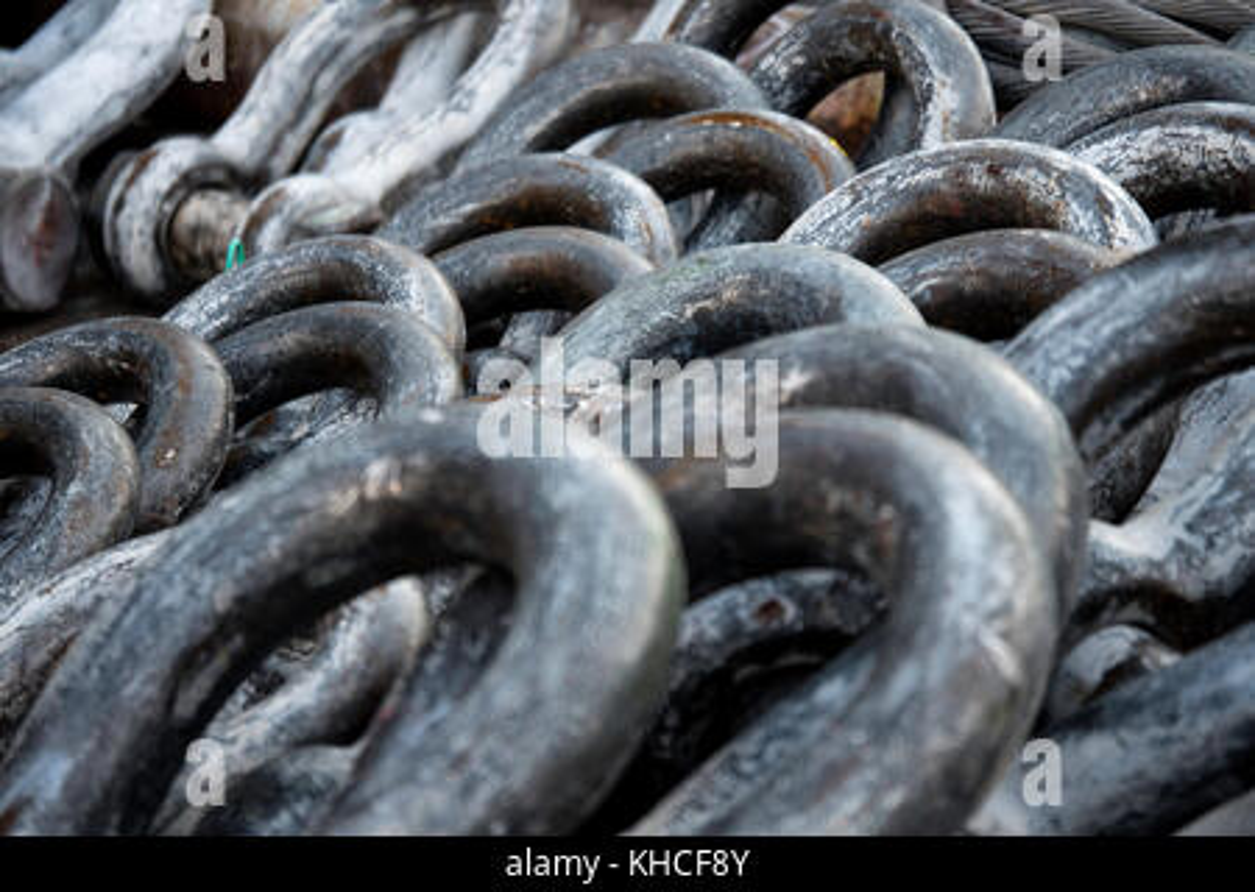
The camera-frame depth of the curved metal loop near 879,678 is 1013mm.
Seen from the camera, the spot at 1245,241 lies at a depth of 1310mm.
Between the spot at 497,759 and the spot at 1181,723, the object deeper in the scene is the spot at 1181,723.
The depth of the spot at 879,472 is 1055mm.
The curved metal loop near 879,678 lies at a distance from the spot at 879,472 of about 104mm.
